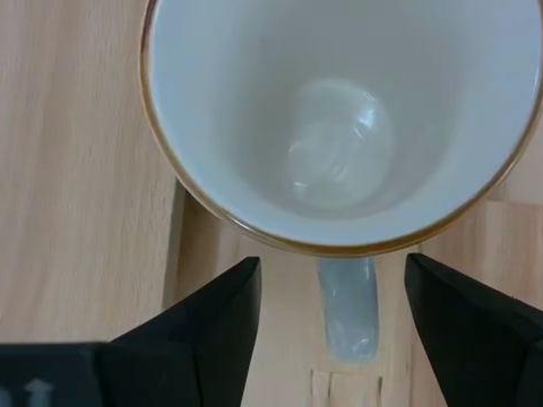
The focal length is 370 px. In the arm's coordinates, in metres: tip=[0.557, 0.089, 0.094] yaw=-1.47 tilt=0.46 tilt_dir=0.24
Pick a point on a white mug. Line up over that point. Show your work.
White mug: pixel (343, 111)
Going straight down, the gripper lands at: (330, 264)
Gap right in the picture ≈ 0.006 m
Gap up in the picture ≈ 0.061 m
Picture right, in the arm's axes = (cos(yaw), sin(yaw)) = (cos(-1.47), sin(-1.47)) = (0.101, -0.995)
Picture up, in the arm's axes = (-sin(yaw), cos(yaw)) = (0.995, 0.101)
Move = gap right * picture right + gap up * picture up = 0.006 * (0.101, -0.995) + 0.061 * (0.995, 0.101) = (0.061, 0.000) m
Target = tip + move = (0.557, 0.089) + (0.061, 0.000) = (0.618, 0.089) m
Distance to move = sqrt(0.061^2 + 0.000^2) = 0.061 m
Already lined up (within 0.02 m)? 0.061 >= 0.02, so no
